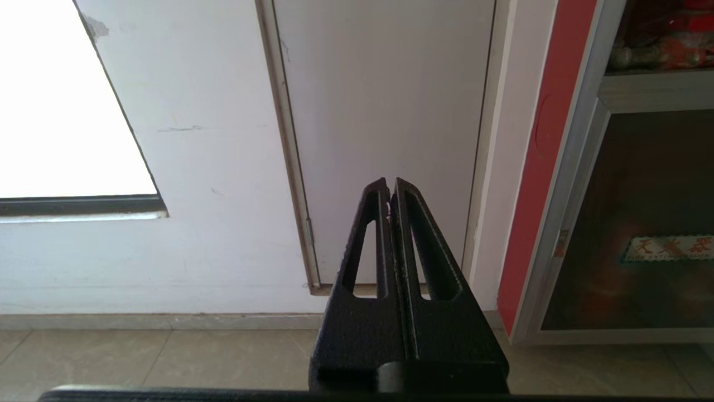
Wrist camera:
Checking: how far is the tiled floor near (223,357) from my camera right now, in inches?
approximately 53.8 inches

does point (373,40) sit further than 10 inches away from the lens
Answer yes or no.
yes

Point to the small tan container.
not in this picture

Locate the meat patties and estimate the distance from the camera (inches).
not in this picture

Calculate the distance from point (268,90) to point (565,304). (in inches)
approximately 40.2 inches

